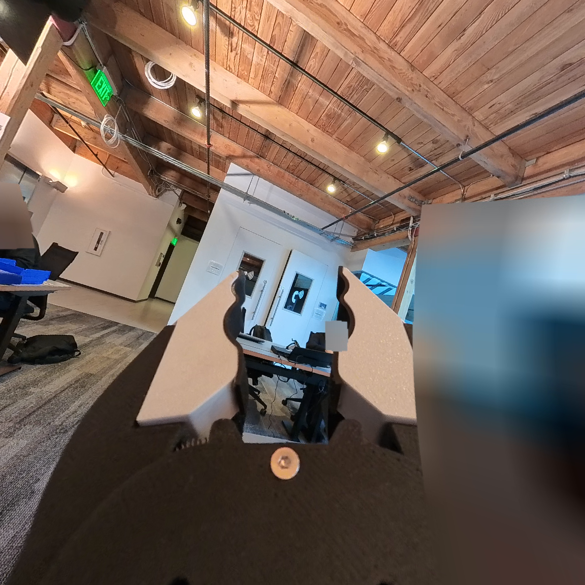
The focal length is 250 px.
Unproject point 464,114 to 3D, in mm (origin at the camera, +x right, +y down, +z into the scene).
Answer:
(1608, -1668, 2299)

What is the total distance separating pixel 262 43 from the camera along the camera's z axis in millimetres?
2239

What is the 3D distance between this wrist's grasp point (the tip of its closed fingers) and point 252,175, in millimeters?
5255

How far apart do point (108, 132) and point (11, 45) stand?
5.516ft

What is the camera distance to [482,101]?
218.1 cm

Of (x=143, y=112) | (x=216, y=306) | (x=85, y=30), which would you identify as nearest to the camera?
(x=216, y=306)

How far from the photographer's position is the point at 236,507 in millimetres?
44

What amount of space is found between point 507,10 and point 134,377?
284.2 centimetres

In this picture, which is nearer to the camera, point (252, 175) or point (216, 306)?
point (216, 306)

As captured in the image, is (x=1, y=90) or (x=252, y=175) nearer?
(x=1, y=90)

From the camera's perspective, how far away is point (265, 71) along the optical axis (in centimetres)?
264.7

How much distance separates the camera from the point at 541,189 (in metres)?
2.389

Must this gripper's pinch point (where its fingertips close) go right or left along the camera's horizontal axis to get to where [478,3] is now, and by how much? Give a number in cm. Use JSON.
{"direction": "right", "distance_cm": 123.6}

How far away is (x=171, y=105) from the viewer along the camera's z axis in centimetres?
371.6

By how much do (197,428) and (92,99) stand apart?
4.858 m

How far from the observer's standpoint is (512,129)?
6.134ft

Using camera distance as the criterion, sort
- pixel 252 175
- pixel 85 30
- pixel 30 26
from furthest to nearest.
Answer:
pixel 252 175 → pixel 85 30 → pixel 30 26

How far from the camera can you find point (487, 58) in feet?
6.212

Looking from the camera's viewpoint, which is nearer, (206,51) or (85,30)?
(206,51)

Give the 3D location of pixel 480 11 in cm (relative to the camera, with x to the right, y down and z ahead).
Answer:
(127.4, -190.2, 165.9)

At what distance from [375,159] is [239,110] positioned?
1843 mm

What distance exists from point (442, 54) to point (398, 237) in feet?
8.147

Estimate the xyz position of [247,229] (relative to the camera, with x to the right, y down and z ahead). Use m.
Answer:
(-0.881, -1.242, 4.844)

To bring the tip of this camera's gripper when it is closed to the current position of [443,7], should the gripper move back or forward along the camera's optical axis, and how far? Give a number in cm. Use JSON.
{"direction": "forward", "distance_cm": 155.5}

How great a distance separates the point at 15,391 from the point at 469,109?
14.070 feet

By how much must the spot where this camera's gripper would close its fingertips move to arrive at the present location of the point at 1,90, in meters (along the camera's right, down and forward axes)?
(-2.552, -1.757, 2.001)

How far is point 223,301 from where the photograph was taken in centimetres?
10.5
